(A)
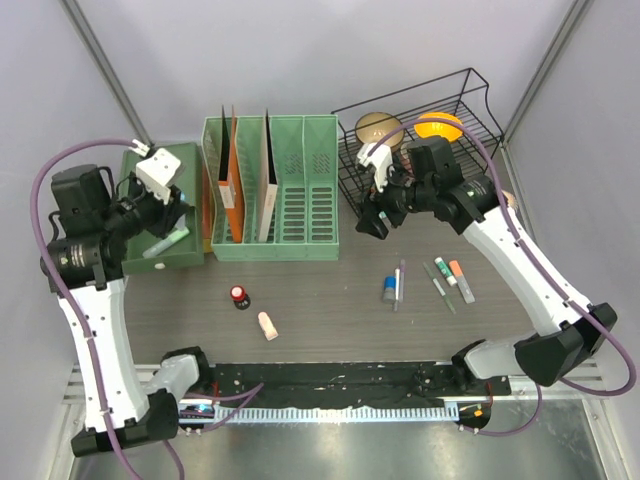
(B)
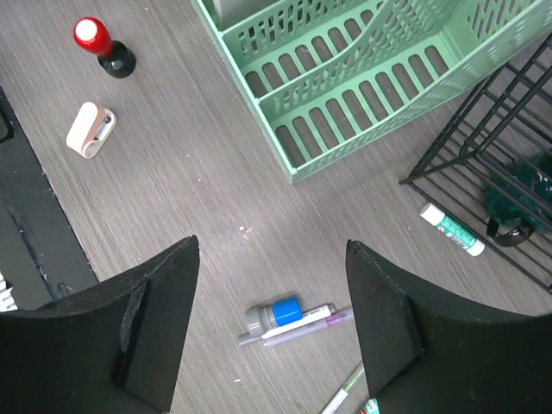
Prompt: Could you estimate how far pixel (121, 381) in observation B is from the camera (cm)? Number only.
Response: 7.6

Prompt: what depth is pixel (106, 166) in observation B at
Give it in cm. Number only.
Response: 42.8

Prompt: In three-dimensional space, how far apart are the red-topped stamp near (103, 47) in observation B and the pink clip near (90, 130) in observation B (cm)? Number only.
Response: 9.5

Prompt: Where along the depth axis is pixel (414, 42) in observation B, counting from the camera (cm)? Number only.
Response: 41.0

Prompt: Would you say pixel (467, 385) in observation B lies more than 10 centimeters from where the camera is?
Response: no

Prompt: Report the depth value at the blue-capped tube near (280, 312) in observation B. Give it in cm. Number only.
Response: 38.5

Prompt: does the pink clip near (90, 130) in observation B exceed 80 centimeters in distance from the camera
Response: no

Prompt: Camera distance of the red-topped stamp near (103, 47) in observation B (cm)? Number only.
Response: 37.2

